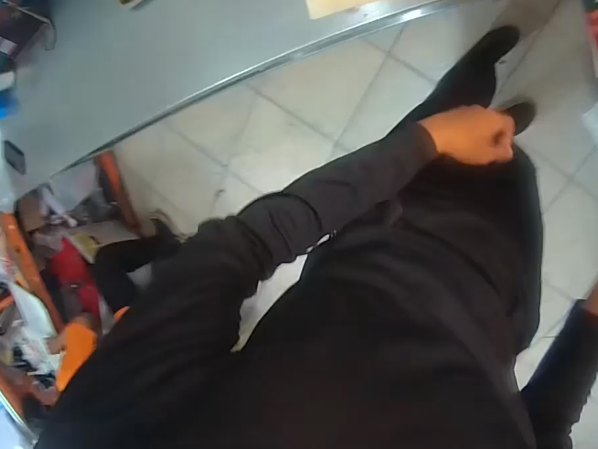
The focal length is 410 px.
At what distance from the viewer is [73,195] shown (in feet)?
6.186

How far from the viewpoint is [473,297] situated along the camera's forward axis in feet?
1.129

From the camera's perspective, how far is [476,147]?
406 mm

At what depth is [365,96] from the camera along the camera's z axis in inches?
56.81

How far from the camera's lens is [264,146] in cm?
163.5

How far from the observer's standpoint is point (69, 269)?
1.821 metres

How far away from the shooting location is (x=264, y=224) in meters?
0.395
